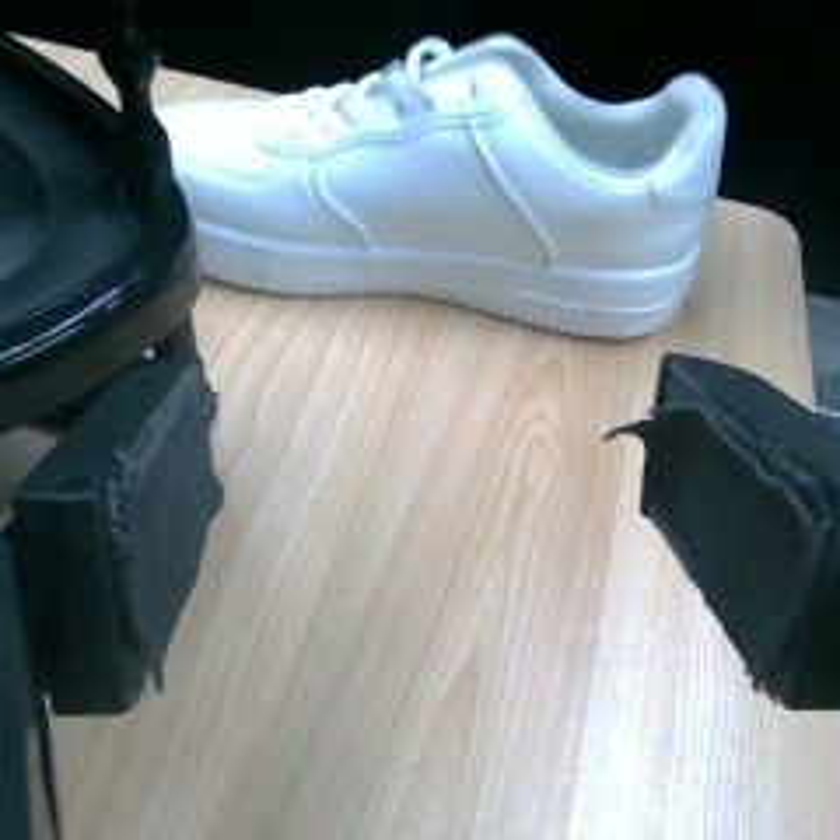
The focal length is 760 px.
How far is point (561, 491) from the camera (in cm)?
30.0
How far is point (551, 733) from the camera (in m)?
0.24
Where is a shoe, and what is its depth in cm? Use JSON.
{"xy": [446, 183], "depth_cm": 31.6}
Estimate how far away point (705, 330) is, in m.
0.37
